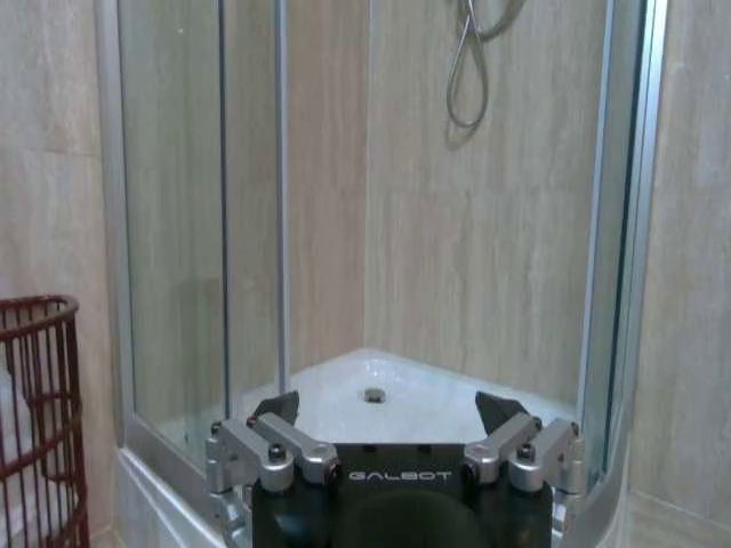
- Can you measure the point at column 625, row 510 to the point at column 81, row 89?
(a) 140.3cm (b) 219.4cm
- a
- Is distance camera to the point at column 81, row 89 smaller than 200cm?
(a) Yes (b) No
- a
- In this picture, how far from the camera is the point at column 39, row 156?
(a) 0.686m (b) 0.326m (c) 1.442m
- a
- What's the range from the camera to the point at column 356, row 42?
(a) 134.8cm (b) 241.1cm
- a
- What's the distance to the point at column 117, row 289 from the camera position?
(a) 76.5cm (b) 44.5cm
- a
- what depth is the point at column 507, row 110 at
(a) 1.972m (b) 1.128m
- b
